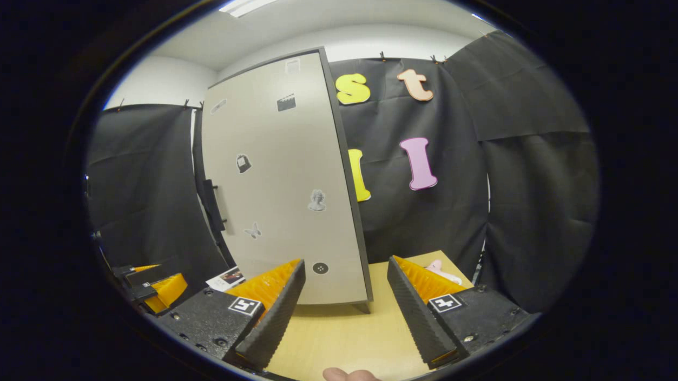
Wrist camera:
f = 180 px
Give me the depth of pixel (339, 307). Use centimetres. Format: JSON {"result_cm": 55.1}
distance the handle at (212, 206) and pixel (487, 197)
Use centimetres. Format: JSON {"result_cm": 136.1}
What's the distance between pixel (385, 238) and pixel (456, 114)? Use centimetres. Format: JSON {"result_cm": 101.4}
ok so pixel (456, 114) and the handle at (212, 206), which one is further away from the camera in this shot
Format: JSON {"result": "pixel (456, 114)"}
